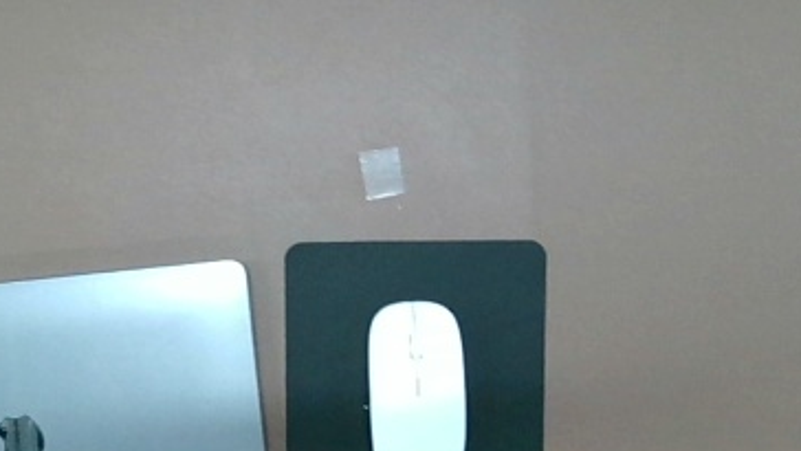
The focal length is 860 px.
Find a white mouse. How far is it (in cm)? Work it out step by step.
Pixel: (414, 337)
Edge pixels: (370, 391), (465, 391)
Apparent size = 465 - 370 = 95 px
Real size ≈ 5.8 cm
Distance from the camera = focal length · real size / apparent size = 860 · 5.8 / 95 = 52.5 cm
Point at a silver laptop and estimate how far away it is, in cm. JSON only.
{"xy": [25, 443], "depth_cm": 54.1}
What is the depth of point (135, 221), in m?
0.54
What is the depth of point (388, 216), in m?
0.54
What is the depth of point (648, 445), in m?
0.54
